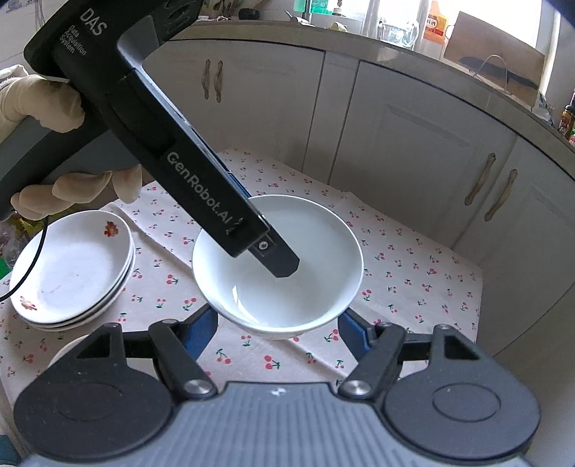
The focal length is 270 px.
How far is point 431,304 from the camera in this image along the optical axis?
31.6 cm

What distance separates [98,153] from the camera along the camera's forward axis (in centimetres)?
9.2

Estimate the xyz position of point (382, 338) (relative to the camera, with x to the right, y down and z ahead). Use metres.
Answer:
(0.033, 0.036, 0.085)

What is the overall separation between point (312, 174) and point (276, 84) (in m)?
0.272

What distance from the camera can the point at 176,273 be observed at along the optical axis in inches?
11.91

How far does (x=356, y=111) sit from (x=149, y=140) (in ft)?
1.994

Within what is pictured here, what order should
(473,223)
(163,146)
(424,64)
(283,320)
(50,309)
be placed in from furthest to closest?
(473,223), (424,64), (50,309), (283,320), (163,146)

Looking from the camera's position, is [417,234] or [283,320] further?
[417,234]

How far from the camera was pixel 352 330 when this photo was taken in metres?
0.117

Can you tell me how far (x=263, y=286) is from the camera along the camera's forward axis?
0.179 m

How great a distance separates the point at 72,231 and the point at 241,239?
14.14 inches

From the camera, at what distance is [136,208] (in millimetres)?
382

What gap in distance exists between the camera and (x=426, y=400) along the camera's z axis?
4.5 cm

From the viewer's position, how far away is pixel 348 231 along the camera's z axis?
0.173 metres

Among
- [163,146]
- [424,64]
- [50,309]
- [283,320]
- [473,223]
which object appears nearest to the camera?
[163,146]

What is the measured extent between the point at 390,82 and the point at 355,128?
0.485ft

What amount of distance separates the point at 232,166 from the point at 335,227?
0.370 m

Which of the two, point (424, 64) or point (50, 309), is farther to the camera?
point (424, 64)

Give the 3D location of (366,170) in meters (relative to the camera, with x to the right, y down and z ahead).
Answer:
(0.199, -0.160, 0.644)

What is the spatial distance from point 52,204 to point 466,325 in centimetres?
43.8

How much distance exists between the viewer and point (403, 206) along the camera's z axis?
635 millimetres

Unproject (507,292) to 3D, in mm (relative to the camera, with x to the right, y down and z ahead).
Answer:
(600, 151, 537)

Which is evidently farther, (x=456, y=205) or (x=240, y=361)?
(x=456, y=205)
